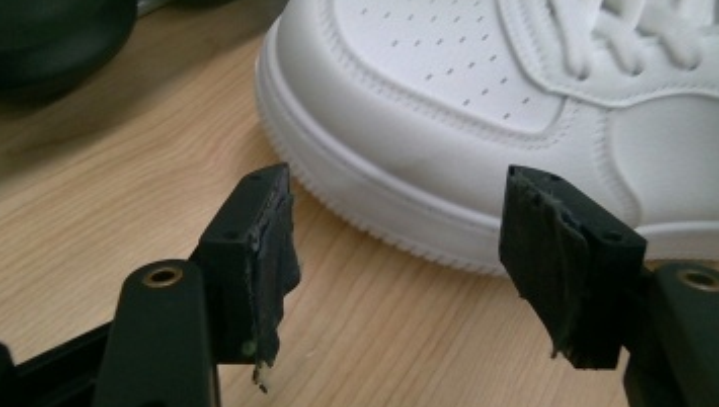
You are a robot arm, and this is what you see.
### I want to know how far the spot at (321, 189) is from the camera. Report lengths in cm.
15.1

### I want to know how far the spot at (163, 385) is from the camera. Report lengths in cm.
5.0

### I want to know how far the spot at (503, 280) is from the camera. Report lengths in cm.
19.3

